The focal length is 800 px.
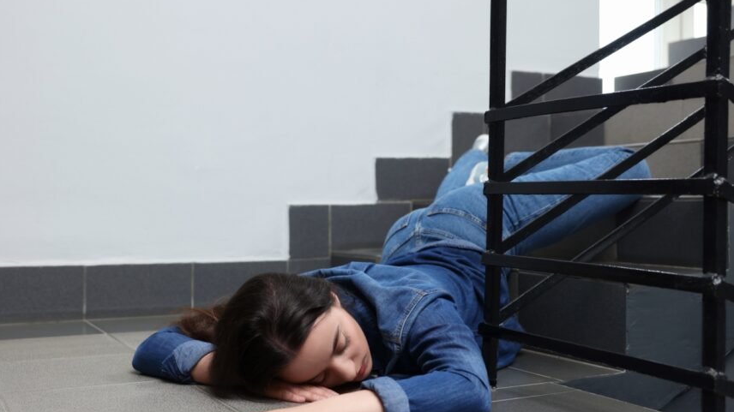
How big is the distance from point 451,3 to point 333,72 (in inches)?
25.6

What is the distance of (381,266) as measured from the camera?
5.60 feet

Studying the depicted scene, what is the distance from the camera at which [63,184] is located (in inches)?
99.5

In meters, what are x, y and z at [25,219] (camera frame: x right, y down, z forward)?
(-1.07, 0.04, 2.47)

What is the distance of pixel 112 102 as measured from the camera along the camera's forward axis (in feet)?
8.52

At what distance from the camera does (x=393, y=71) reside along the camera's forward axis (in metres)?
3.17

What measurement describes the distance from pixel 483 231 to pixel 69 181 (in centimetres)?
137

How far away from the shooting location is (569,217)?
6.72 feet

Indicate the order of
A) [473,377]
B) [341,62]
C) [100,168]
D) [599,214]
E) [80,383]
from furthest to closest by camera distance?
1. [341,62]
2. [100,168]
3. [599,214]
4. [80,383]
5. [473,377]

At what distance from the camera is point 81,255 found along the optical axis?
101 inches

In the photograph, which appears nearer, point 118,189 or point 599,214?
point 599,214

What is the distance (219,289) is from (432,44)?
132 cm

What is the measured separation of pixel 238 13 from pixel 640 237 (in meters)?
1.56

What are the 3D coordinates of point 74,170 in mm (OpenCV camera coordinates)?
(-942, -116, 2543)

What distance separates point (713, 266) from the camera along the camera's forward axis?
1.20m

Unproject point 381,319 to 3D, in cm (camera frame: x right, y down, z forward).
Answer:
(3, 21, 148)

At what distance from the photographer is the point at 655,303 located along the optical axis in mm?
1821

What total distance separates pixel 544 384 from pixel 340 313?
1.88ft

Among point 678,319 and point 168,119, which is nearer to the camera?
point 678,319

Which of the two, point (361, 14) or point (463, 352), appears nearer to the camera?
point (463, 352)

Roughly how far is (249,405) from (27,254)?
1.33 metres

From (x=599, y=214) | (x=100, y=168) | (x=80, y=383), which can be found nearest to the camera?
(x=80, y=383)

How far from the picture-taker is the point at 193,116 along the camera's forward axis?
2.74m
